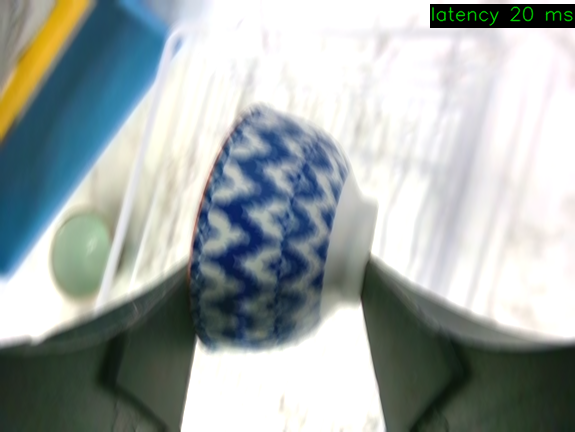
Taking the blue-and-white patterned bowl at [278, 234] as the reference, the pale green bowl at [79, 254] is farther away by 39.2 cm.
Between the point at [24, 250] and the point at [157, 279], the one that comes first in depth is the point at [157, 279].
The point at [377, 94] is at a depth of 38.2 cm.
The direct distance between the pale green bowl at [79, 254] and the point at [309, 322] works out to 48.3 cm.
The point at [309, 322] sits 13.0 cm from the camera.
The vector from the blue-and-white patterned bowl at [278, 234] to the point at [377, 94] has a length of 32.1 cm.
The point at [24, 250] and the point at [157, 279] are 29.8 cm apart.
